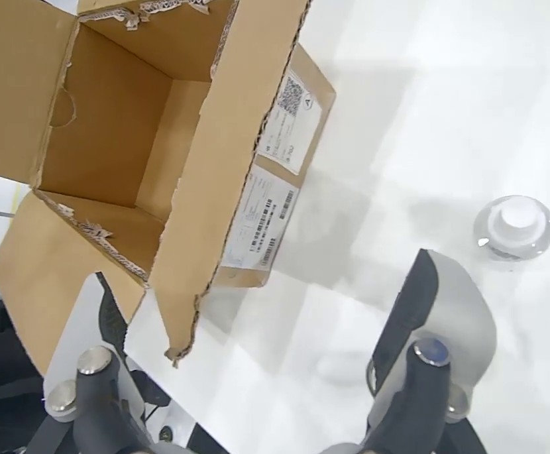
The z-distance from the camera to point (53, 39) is 40.8 centimetres.
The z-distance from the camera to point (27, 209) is 39.9 centimetres.
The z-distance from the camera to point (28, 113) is 41.2 centimetres.
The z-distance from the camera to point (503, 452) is 23.5 centimetres.
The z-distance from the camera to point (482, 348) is 7.7 centimetres.
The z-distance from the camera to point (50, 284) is 31.7 centimetres.
